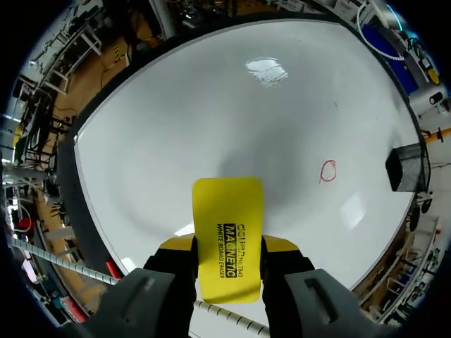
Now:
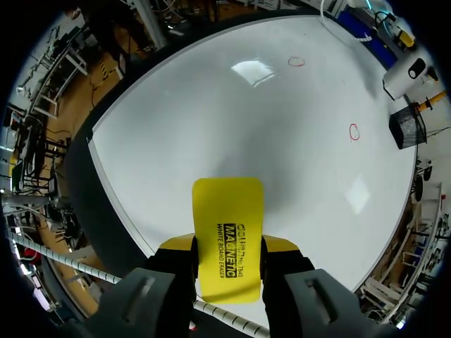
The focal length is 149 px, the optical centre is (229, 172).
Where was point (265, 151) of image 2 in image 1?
hidden
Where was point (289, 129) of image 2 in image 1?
[233, 164]
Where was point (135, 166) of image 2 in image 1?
[102, 177]
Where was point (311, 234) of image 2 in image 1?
hidden
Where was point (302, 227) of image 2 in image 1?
hidden
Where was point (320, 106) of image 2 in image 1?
[286, 136]
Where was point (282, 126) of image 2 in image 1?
[225, 159]
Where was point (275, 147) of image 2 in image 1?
hidden
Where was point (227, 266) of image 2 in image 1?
moved
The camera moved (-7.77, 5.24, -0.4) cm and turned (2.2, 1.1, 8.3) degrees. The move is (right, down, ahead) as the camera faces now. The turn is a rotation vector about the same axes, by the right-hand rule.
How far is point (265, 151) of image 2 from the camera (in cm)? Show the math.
Same point in image 1: hidden, so can't triangulate
Estimated depth ≈ 17.3 cm
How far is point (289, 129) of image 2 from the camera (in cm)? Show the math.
Same point in image 1: (233, 164)
Lens distortion: too large to triangulate
Estimated depth ≈ 17.6 cm
